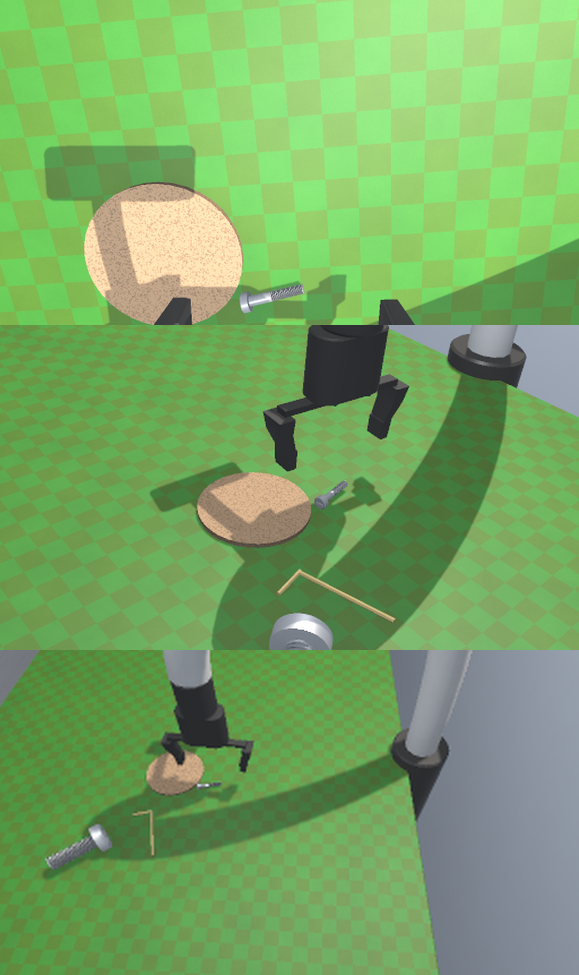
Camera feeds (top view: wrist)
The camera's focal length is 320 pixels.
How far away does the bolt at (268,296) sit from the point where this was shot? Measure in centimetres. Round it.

19 centimetres

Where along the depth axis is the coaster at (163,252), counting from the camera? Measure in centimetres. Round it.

18 centimetres

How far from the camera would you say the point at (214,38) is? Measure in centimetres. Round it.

16 centimetres

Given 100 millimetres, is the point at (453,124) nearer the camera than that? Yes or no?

No

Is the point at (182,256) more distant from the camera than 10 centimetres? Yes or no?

Yes

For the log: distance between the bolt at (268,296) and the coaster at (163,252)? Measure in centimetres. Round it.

7 centimetres

